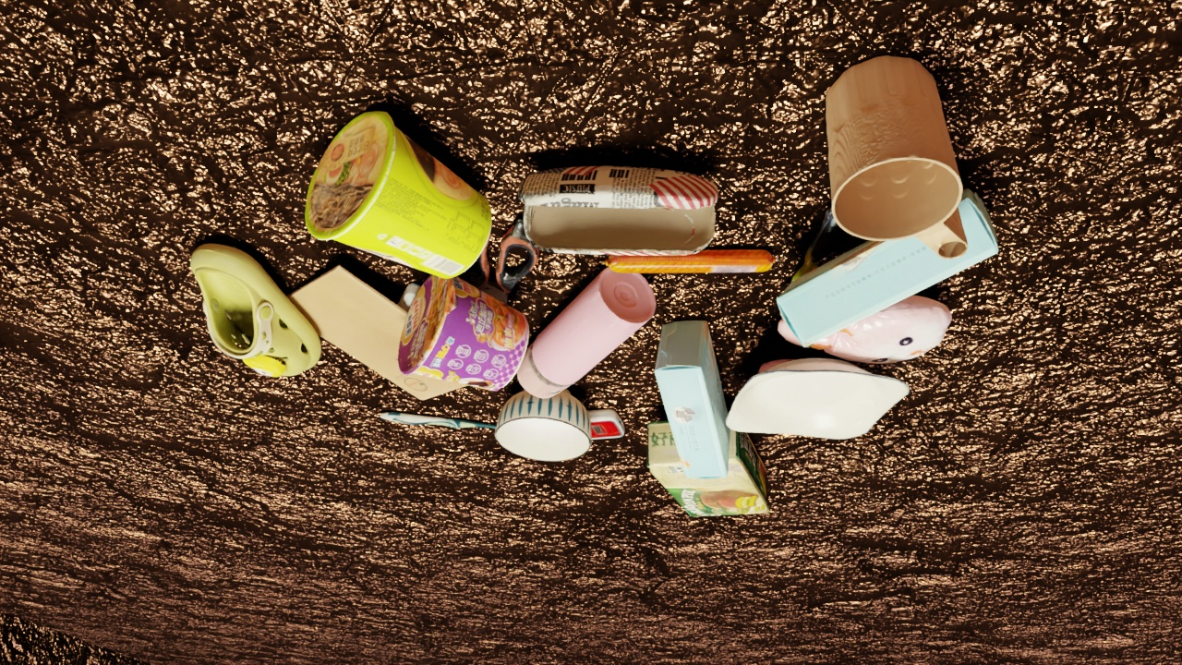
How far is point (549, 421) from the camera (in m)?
1.000
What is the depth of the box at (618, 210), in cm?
69.1
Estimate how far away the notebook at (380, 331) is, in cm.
92.2
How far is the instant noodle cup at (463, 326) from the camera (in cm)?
83.2
